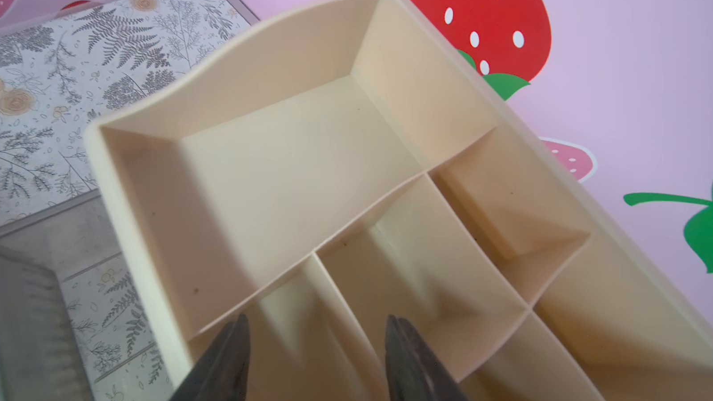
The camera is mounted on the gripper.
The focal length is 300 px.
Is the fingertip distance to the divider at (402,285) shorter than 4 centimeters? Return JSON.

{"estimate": false}

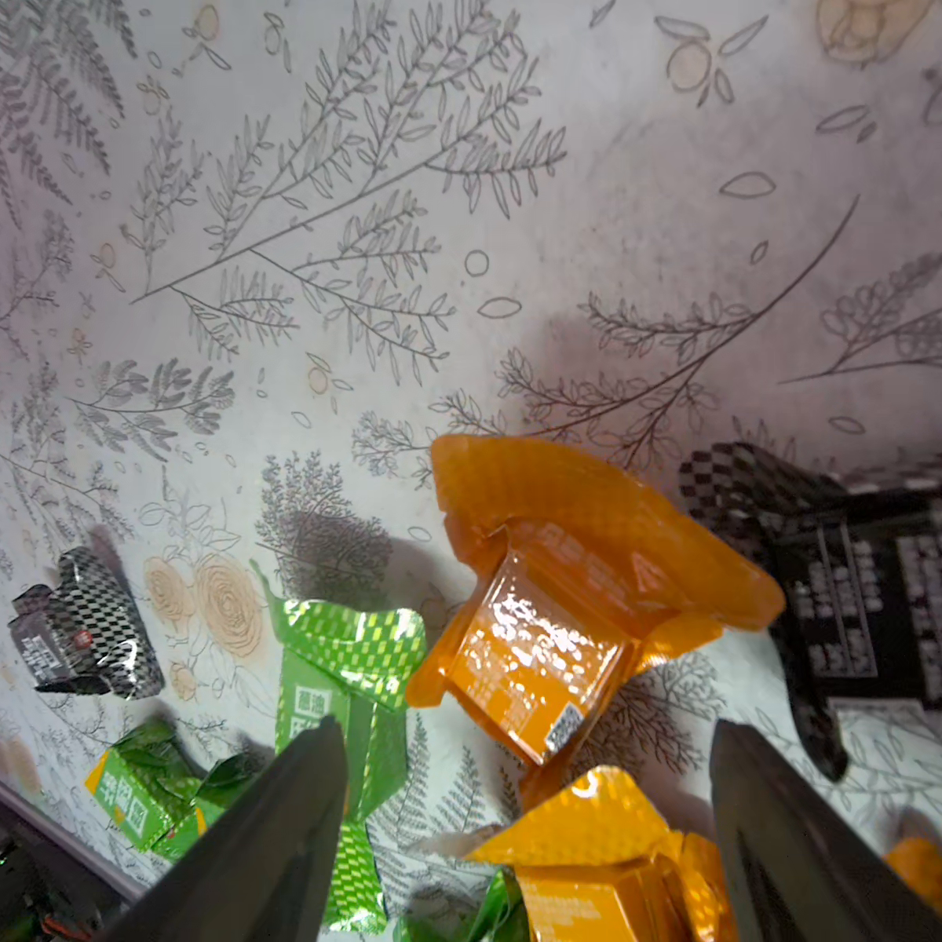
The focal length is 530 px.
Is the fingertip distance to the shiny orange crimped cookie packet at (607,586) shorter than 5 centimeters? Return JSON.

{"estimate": true}

